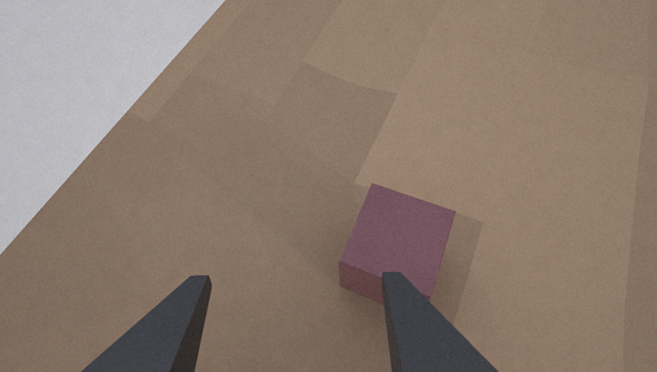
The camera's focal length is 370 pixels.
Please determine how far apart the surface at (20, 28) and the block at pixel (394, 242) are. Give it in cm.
206.3
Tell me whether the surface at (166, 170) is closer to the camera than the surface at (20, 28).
yes
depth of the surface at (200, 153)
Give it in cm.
19.0
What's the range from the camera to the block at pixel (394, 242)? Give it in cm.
12.7
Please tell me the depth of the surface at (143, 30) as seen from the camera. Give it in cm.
152.1
